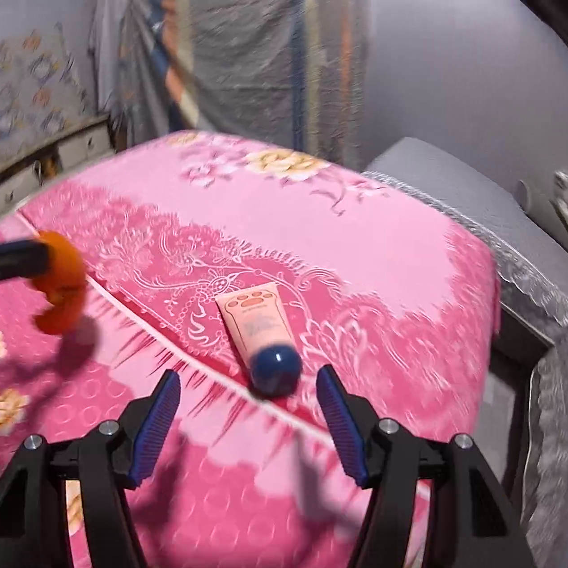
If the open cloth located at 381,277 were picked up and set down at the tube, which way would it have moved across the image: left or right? left
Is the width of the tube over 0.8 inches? yes
